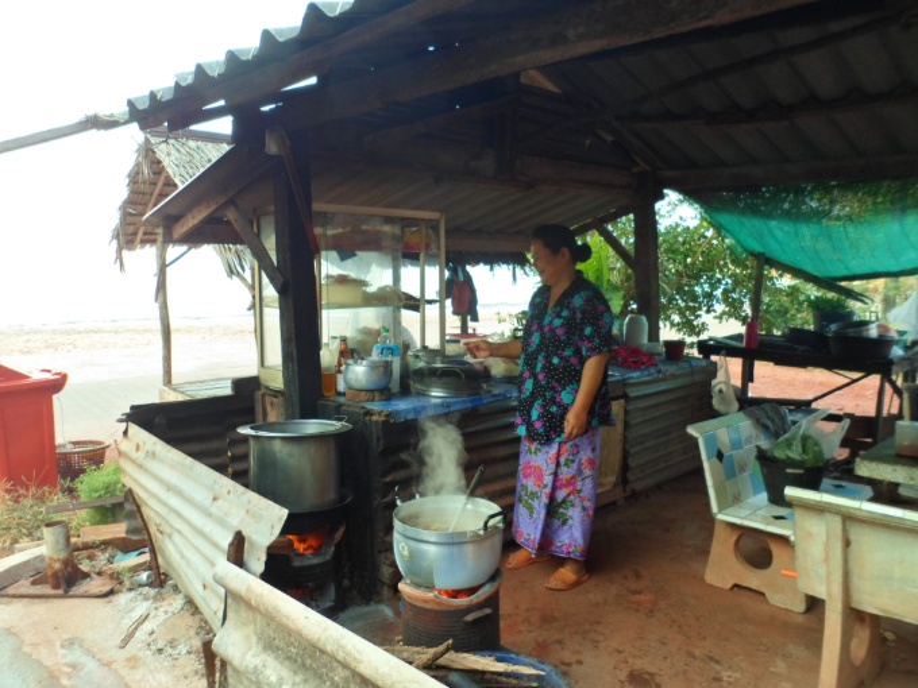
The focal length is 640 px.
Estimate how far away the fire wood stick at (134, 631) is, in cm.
365.5
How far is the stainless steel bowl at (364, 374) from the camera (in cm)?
409.4
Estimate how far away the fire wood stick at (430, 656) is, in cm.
222.9
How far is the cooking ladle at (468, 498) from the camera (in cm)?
304.1
